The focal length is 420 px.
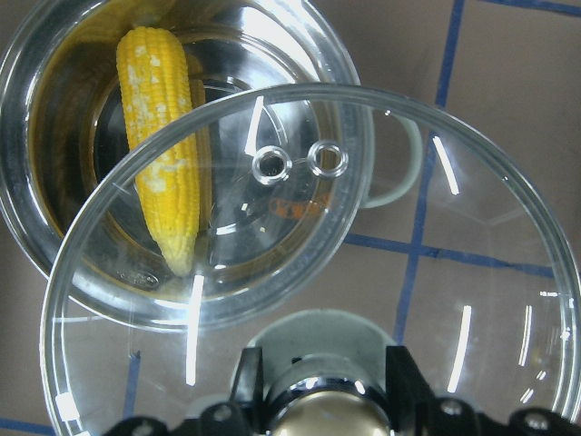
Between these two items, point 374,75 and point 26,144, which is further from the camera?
point 374,75

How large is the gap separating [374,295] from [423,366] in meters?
0.08

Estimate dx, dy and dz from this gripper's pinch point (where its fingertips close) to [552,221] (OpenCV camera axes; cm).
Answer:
(9.9, -5.6, 2.0)

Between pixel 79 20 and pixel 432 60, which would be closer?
pixel 79 20

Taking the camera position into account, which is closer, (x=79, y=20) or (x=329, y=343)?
(x=329, y=343)

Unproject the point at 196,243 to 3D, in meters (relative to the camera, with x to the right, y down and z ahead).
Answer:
(-0.065, 0.018, 0.288)

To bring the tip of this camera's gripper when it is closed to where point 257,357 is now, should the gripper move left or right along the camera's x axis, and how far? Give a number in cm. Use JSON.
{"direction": "left", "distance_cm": 2.4}

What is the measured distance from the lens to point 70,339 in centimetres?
19.3

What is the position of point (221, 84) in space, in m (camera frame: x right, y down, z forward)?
(-0.059, -0.111, 0.349)

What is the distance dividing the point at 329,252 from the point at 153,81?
0.17m

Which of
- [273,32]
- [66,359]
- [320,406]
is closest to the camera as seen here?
[320,406]

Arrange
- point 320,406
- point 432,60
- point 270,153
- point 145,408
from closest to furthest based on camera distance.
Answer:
point 320,406
point 270,153
point 145,408
point 432,60

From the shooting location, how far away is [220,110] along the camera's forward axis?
7.05 inches

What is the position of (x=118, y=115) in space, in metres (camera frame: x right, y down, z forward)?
(-0.143, -0.084, 0.347)

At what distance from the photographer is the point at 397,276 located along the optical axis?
40.3 cm

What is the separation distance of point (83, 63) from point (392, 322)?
34.0cm

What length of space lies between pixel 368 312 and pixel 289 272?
0.16 meters

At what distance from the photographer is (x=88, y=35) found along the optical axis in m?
0.28

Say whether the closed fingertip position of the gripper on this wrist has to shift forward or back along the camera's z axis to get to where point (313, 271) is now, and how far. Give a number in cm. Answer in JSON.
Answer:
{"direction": "forward", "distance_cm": 11.0}

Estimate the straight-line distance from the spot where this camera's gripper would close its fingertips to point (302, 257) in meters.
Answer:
0.12

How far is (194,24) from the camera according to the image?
1.032ft

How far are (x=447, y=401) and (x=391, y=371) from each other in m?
0.03

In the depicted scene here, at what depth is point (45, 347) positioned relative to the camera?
0.18m

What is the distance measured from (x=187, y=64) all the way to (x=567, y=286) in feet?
0.97

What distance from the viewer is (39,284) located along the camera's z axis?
0.41m

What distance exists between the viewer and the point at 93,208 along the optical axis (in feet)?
0.59

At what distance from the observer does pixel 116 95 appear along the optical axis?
1.128 ft
